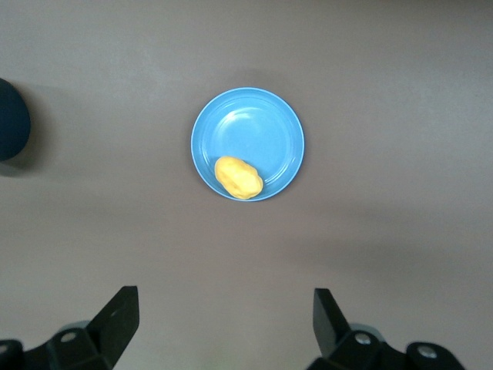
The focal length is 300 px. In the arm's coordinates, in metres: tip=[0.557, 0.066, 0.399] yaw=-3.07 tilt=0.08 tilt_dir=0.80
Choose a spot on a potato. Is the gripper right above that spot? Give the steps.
Potato: at (237, 177)
Spot straight below the gripper: (252, 186)
Gap right in the picture ≈ -0.025 m
Gap up in the picture ≈ 0.015 m
Picture right, in the arm's axes = (cos(yaw), sin(yaw)) = (cos(-3.07), sin(-3.07)) = (-0.997, -0.072)
Picture up, in the arm's axes = (-sin(yaw), cos(yaw)) = (0.072, -0.997)
Move = gap right * picture right + gap up * picture up = -0.025 * (-0.997, -0.072) + 0.015 * (0.072, -0.997) = (0.026, -0.013) m
Goal = tip + move = (0.557, 0.066) + (0.026, -0.013) = (0.583, 0.053) m
Distance to move = sqrt(0.026^2 + (-0.013)^2) = 0.029 m
Lined up (within 0.02 m)? 0.029 >= 0.02, so no
